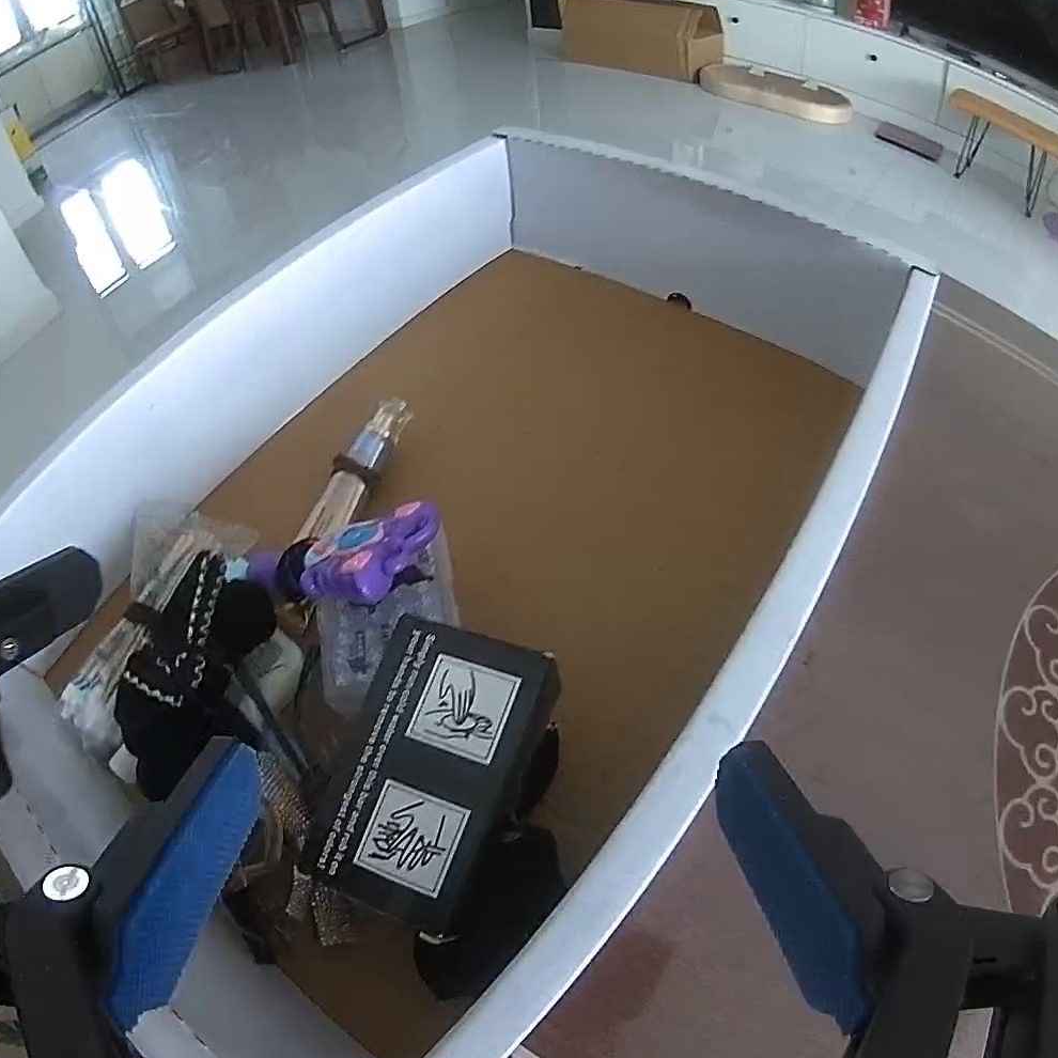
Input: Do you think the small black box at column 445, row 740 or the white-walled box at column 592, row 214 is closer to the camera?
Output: Pretty sure it's the small black box.
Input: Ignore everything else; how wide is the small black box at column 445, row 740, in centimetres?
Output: 6.2 cm
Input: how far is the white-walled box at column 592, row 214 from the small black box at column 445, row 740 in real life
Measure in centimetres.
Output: They're about 37.0 cm apart.
